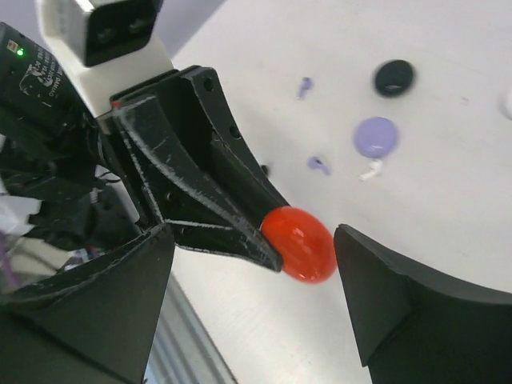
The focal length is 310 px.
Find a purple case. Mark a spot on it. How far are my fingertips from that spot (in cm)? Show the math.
Where the fingertips would meet: at (254, 231), depth ≈ 14.9 cm
Purple case: at (377, 137), depth ≈ 35.9 cm
Ahead = object depth − fingertip depth = 35.9 − 14.9 = 21.0 cm
Right of the fingertips ≈ 14.0 cm
Down from the fingertips ≈ -8.4 cm
Distance = √(ahead² + right² + down²) = √(21.0² + 14.0² + (-8.4)²) = 26.6 cm
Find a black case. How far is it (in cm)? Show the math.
Position in the image: (394, 78)
Edges: (374, 78), (414, 78)
Size in the image = 414 − 374 = 40 px
True size ≈ 4.5 cm
Distance = focal length × true size / size in the image = 310 × 4.5 / 40 = 34.9 cm
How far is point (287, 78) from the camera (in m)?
0.47
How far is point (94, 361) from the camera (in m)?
0.08
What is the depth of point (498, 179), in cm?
30.7
